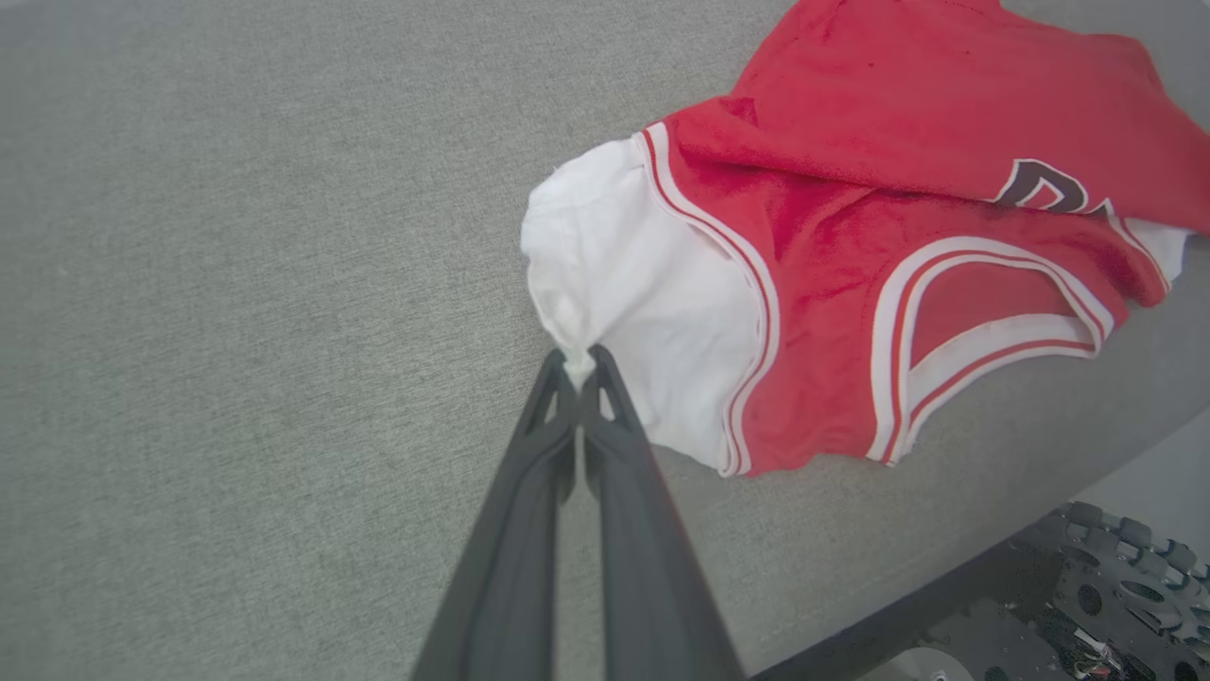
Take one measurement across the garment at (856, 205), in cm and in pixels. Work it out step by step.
True size ≈ 20.6 cm
Opposite edges: (753, 57), (975, 377)
Apparent size = √((975 - 753)² + (377 - 57)²) = 389 px
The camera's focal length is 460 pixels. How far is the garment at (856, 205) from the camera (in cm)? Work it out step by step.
Distance from the camera = focal length × true size / apparent size = 460 × 20.6 / 389 = 24.4 cm
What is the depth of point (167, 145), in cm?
22.3
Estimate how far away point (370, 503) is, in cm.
17.4
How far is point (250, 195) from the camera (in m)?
0.213
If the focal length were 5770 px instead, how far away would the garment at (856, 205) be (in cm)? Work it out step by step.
Distance from the camera = focal length × true size / apparent size = 5770 × 20.6 / 389 = 305.6 cm
